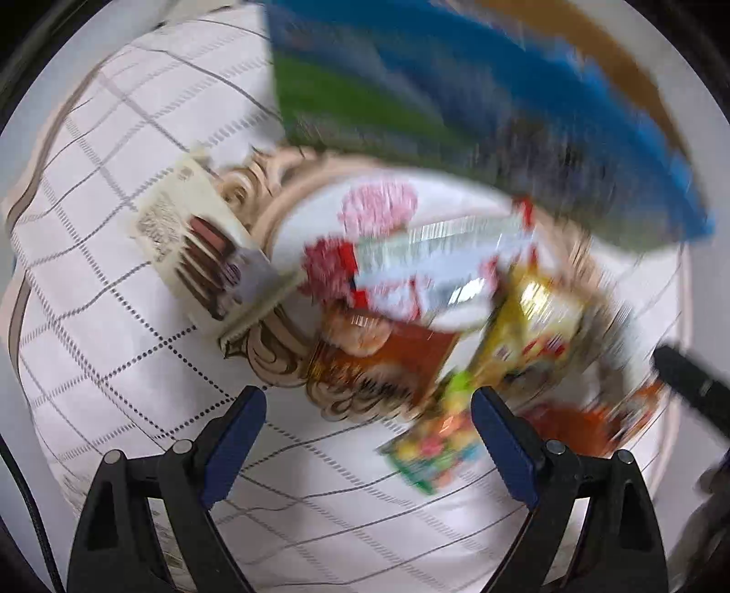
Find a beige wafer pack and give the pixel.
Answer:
[205,246]

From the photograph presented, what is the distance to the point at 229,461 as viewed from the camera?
0.250ft

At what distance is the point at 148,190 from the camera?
12.4 centimetres

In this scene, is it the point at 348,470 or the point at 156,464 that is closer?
the point at 156,464

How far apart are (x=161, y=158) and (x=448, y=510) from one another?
346mm

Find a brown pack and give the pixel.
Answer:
(383,360)

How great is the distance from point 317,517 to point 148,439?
145 millimetres

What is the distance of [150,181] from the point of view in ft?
0.403

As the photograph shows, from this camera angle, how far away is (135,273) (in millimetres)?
132

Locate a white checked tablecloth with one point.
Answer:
[114, 365]

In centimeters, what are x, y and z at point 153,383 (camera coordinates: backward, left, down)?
(-14.0, 14.3, 4.9)

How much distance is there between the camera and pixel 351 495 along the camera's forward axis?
0.179m

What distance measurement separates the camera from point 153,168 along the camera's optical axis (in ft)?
0.395

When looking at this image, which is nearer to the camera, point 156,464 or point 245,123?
point 156,464

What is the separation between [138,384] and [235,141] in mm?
170

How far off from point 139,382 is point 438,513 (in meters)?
0.257

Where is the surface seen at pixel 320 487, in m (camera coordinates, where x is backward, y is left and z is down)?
(-0.175, 0.036, 0.133)

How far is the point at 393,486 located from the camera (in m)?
0.183

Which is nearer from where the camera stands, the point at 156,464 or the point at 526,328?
the point at 156,464

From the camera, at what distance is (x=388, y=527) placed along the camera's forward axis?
186 millimetres
